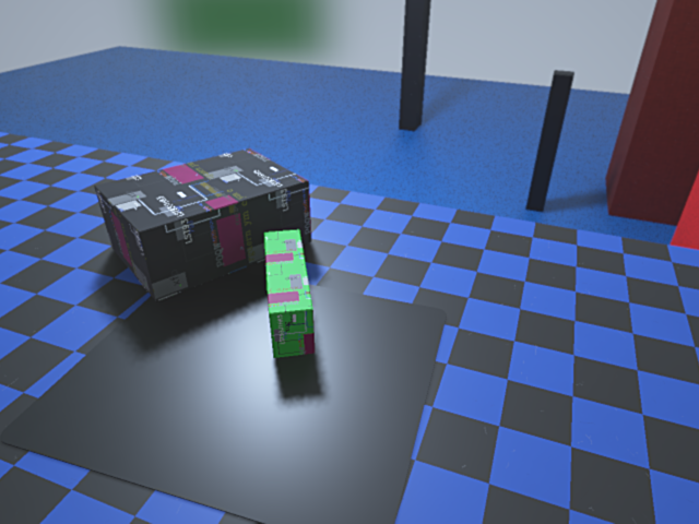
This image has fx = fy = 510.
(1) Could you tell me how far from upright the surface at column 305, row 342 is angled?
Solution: 0 degrees.
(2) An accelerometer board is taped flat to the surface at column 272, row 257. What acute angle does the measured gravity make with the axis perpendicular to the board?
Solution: 1 degree.
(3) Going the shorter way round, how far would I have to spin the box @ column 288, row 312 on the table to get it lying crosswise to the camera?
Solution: 81 degrees.
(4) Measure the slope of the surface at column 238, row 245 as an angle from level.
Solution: 90 degrees.
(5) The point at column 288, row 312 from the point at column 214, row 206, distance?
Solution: 14.1 cm.
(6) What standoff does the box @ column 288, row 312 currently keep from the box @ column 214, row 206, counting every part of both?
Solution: 2.0 cm.
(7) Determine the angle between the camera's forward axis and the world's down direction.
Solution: 58 degrees.
